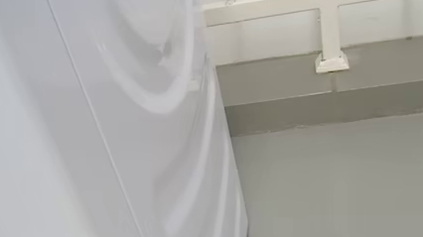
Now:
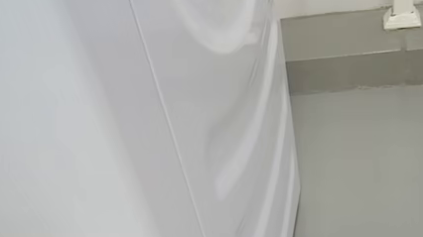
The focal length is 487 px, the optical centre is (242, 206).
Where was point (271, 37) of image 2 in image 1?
[209, 85]
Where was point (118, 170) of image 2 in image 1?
[77, 223]
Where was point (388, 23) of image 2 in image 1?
[319, 67]
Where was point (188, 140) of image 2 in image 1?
[136, 192]
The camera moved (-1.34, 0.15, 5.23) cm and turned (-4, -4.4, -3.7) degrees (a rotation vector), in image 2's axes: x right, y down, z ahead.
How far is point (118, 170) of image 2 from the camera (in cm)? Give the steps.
Same point in image 1: (77, 223)
Lens distortion: small
With the camera's turn undone = (77, 223) rotated by (4, 4.4, 3.7) degrees = (118, 180)
Disparity in y = 180 - 170 = 10 px
Pixels from centre = 180 - 206 = -26 px
Depth = (focal length * move down - pixels from centre * move ahead) / disparity = (487 * 0.15 - (-26) * 5.23) / 10 = (73.05 - (-135.98)) / 10 = 209.03 / 10 = 20.9 cm
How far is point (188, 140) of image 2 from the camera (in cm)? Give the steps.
Same point in image 1: (136, 192)
Lens distortion: small
With the camera's turn undone = (136, 192) rotated by (4, 4.4, 3.7) degrees = (176, 153)
Disparity in y = 153 - 140 = 13 px
Pixels from centre = 153 - 206 = -53 px
Depth = (focal length * move down - pixels from centre * move ahead) / disparity = (487 * 0.15 - (-53) * 5.23) / 13 = (73.05 - (-277.19)) / 13 = 350.24 / 13 = 26.9 cm
